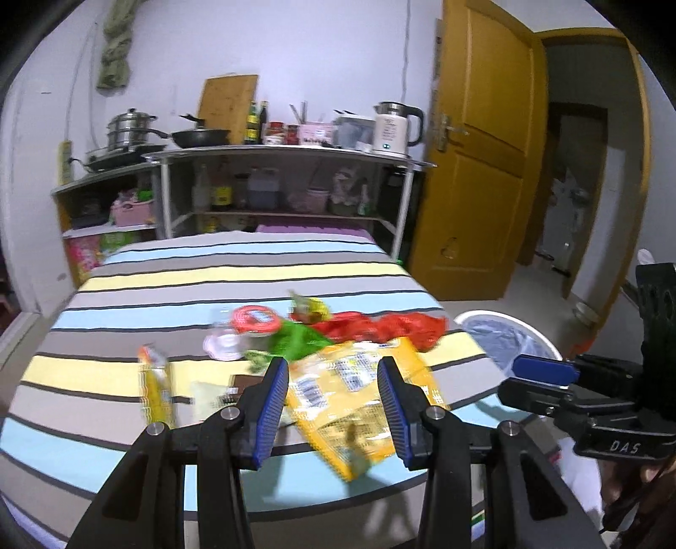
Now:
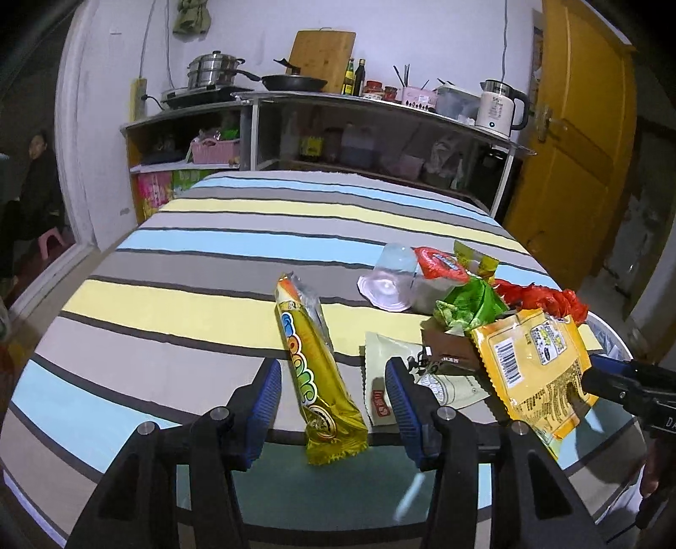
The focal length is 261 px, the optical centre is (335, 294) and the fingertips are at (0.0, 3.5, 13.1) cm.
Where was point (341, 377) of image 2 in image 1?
[173, 413]
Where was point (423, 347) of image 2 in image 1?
[232, 388]
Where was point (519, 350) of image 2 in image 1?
[322, 382]
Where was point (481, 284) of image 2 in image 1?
[291, 329]
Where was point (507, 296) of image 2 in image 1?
[340, 330]
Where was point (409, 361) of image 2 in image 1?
[220, 399]
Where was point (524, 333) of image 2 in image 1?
[327, 367]
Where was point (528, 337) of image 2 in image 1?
[331, 370]
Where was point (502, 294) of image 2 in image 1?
[332, 330]
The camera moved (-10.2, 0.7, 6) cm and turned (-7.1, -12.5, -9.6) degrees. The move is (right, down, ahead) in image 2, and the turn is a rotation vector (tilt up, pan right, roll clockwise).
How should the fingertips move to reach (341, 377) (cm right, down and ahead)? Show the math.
Match in image 1: (173, 413)
Lens distortion: too large to triangulate
Depth ≈ 14.6 cm
Right of the camera ≈ 0.4 cm
Down from the camera ≈ 4.9 cm
Offset = (right, down, depth) - fingertips = (0.4, 4.9, 14.6) - (0.0, 3.5, 13.1) = (0.4, 1.4, 1.5) cm
Between the fingers? maybe
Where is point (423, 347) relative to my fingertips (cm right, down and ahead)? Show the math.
Match in image 1: (232, 388)
Lens distortion: too large to triangulate
Depth ≈ 14.6 cm
Right of the camera ≈ 5.2 cm
Down from the camera ≈ 3.1 cm
Offset = (right, down, depth) - fingertips = (5.2, 3.1, 14.6) - (0.0, 3.5, 13.1) = (5.2, -0.4, 1.5) cm
Between the fingers? no
